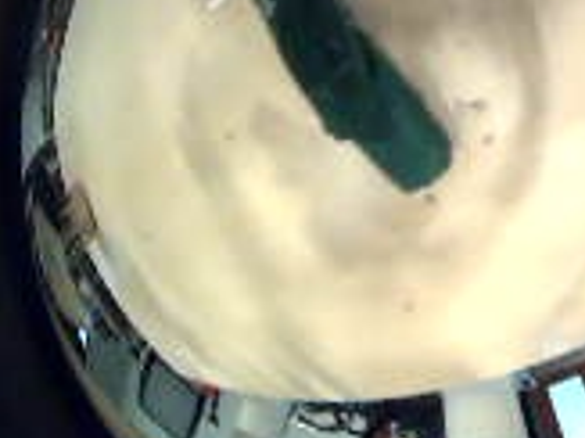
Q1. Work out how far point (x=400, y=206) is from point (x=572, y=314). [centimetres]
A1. around 18.1cm

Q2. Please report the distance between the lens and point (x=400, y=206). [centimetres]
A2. around 15.1cm

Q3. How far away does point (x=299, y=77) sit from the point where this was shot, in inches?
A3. around 4.7in

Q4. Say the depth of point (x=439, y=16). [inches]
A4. around 3.5in

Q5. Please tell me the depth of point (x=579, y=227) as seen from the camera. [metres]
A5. around 0.102m

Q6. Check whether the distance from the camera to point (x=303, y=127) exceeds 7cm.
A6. yes

